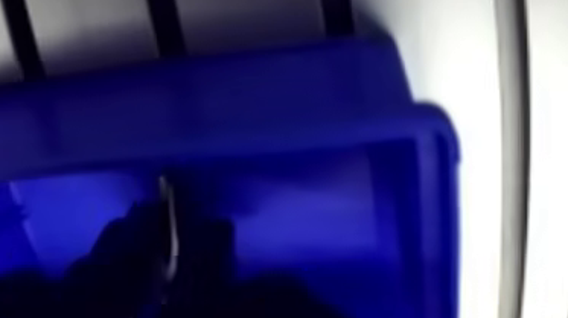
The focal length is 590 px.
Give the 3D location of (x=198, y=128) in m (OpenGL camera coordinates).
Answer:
(-0.016, 0.006, -0.108)

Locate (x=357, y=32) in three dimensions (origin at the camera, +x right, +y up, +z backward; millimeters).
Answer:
(21, 36, -163)

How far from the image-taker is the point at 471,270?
192 mm

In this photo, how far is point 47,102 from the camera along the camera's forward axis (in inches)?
5.93

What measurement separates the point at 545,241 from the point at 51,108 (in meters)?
0.161

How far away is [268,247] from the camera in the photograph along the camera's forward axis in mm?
195

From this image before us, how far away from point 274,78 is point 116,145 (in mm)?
44

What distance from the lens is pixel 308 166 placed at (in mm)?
181

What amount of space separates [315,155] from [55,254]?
0.106m

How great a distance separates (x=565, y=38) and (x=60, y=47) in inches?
6.09

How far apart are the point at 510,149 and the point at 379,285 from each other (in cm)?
6.4

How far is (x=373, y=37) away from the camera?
0.528 ft

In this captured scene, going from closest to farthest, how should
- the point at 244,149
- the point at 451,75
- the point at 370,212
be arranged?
the point at 244,149, the point at 451,75, the point at 370,212

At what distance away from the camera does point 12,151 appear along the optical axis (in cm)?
11.6

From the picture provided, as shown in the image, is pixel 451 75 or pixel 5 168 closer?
pixel 5 168

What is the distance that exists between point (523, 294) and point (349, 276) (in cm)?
6.4

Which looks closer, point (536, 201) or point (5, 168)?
point (5, 168)

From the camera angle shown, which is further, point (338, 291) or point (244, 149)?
point (338, 291)

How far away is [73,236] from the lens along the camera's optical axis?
201 millimetres

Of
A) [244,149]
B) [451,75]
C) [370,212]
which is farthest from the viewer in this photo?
[370,212]

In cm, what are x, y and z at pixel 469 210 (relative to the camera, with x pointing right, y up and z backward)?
(6.0, -1.7, -18.2)

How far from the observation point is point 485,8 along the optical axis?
0.154 meters

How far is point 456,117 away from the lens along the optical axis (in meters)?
0.170
